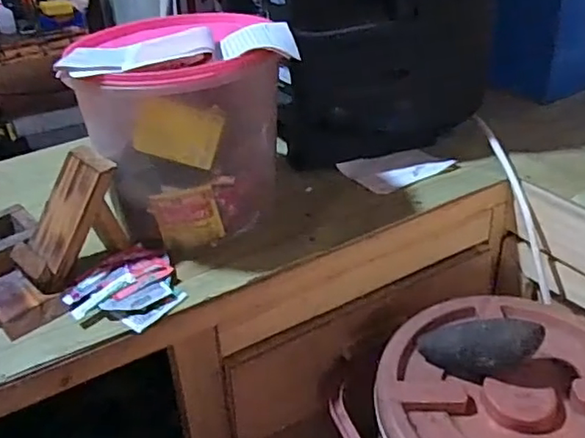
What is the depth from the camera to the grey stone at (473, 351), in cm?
60.8
